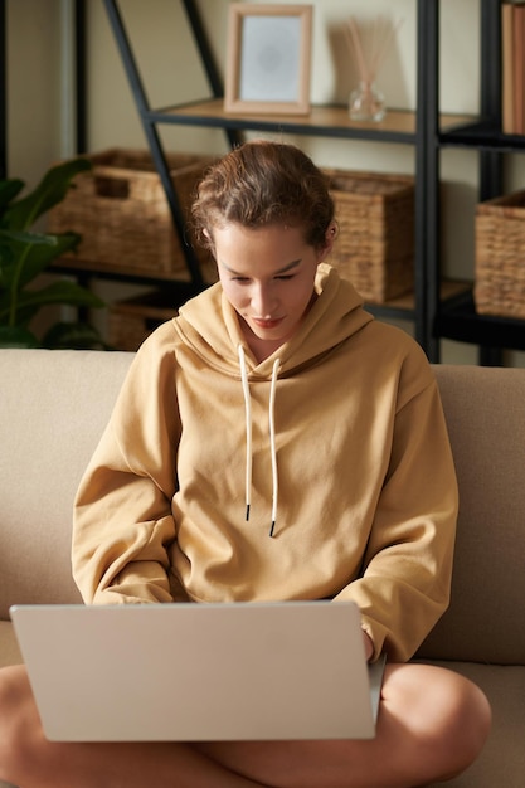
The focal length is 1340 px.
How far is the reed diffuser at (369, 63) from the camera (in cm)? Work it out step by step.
Endpoints: (377, 18), (377, 122)
True span ≈ 26.0 cm
Span in the image = 122 - 18 = 104 px
Depth = focal length * true span / span in the image = 1340 * 26.0 / 104 = 335.0 cm
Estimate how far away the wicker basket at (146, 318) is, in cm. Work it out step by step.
Endpoints: (110, 346), (171, 292)
True span ≈ 22.4 cm
Span in the image = sqrt((171 - 110)^2 + (346 - 292)^2) = 81 px
Depth = focal length * true span / span in the image = 1340 * 22.4 / 81 = 370.6 cm
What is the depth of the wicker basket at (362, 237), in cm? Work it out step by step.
Endpoints: (368, 172), (368, 302)
True span ≈ 30.7 cm
Span in the image = 302 - 172 = 130 px
Depth = focal length * true span / span in the image = 1340 * 30.7 / 130 = 316.4 cm
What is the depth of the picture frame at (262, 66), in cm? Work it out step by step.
Endpoints: (268, 4), (268, 114)
True span ≈ 27.1 cm
Span in the image = 114 - 4 = 110 px
Depth = focal length * true span / span in the image = 1340 * 27.1 / 110 = 330.1 cm
